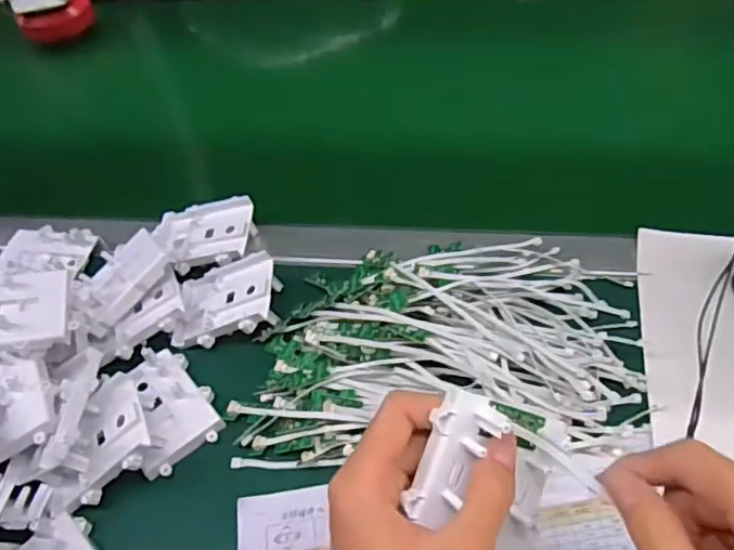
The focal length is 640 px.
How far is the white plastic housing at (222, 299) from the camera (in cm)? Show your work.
Edges: (172, 344), (268, 254)
Physical size ≈ 10.2 cm
Size in pixels = sqrt((268 - 172)^2 + (344 - 254)^2) = 132 px
Distance = focal length * physical size / size in pixels = 640 * 10.2 / 132 = 49.5 cm
